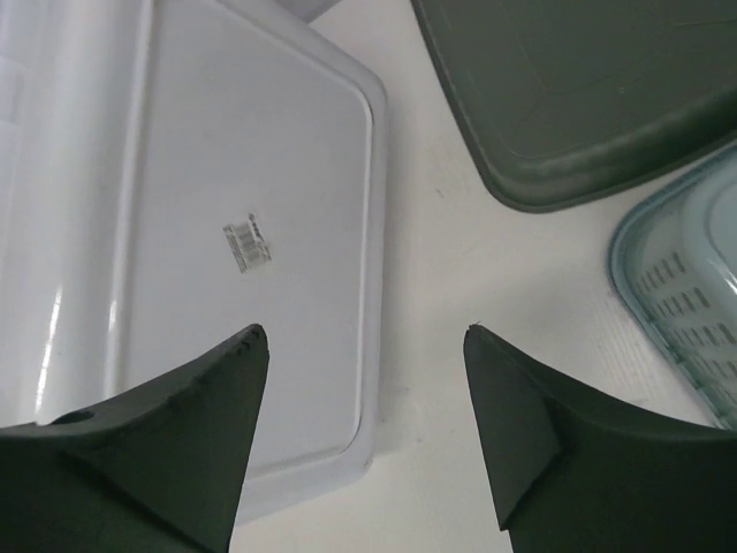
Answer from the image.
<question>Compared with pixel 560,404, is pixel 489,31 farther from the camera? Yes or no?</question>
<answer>yes</answer>
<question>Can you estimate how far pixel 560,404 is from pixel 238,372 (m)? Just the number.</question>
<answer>0.077</answer>
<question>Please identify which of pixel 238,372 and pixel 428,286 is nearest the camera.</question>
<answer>pixel 238,372</answer>
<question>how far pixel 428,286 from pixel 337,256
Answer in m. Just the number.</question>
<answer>0.147</answer>
